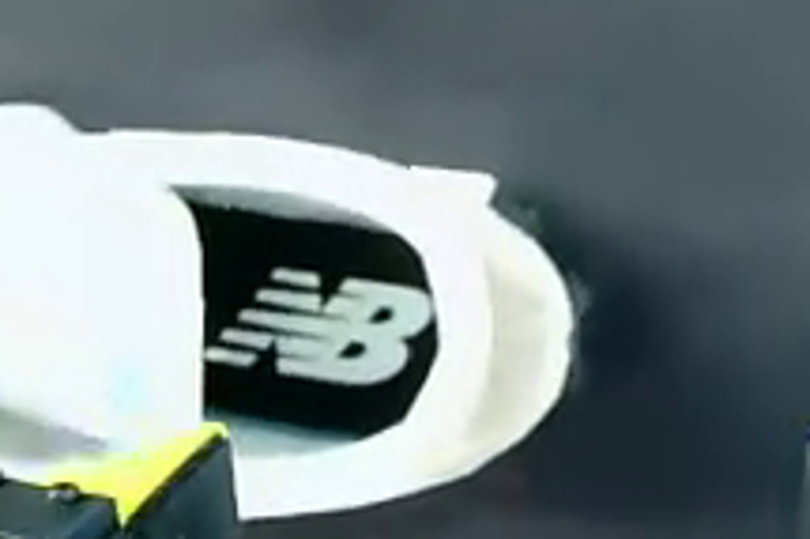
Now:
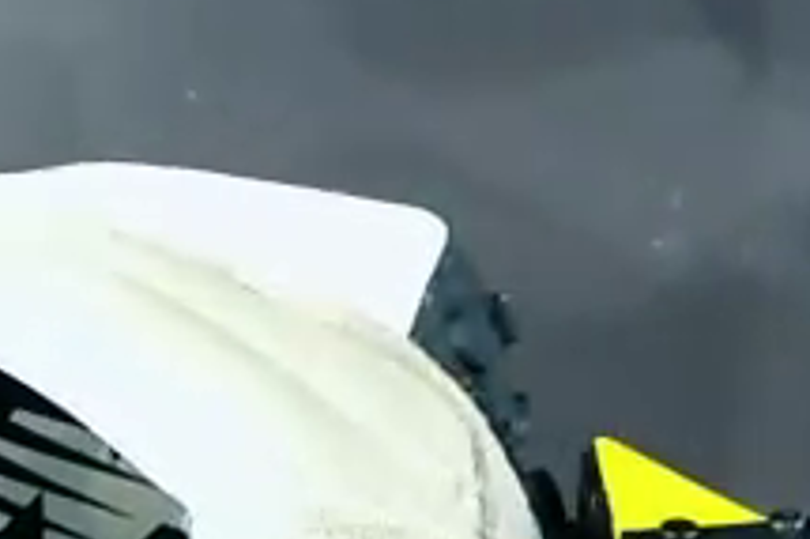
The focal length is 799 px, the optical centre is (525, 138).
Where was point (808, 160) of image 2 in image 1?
hidden
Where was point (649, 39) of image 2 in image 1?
[204, 44]
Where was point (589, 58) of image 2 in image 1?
[113, 74]
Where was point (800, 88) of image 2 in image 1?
[453, 121]
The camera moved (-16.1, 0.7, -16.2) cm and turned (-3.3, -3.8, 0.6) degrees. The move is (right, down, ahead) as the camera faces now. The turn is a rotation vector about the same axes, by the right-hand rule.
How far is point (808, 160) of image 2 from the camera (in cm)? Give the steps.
Match in image 1: hidden, so can't triangulate
Depth ~ 42.3 cm
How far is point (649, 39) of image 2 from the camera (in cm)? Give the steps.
Match in image 1: (204, 44)
Lens distortion: too large to triangulate
Depth ~ 42.5 cm
